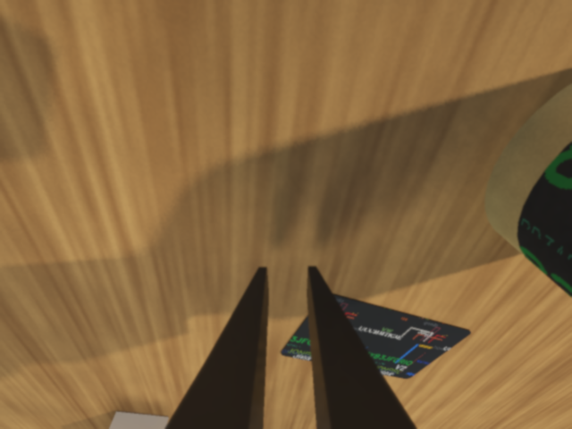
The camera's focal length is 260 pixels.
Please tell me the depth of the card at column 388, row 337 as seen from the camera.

Roughly 135 millimeters from the viewpoint.

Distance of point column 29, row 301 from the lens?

I'd say 112 millimeters.

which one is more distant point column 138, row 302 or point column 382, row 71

Looks like point column 138, row 302.

